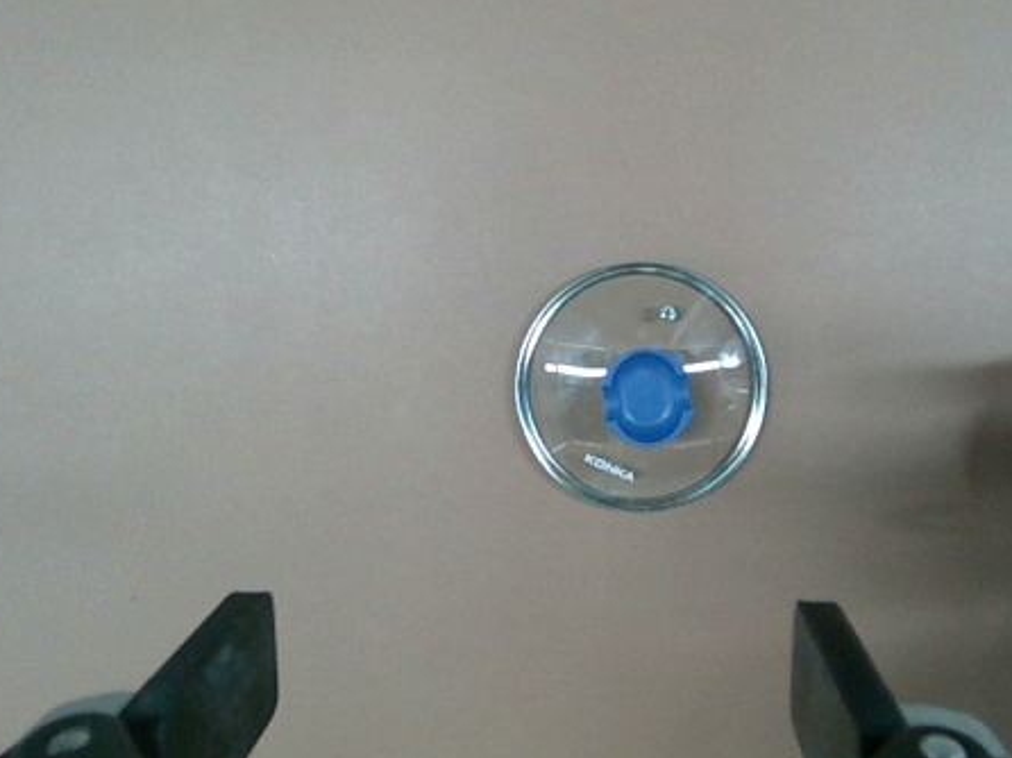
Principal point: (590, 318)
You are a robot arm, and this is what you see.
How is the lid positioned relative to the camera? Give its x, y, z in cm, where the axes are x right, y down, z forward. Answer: (3.2, 4.2, 56.2)
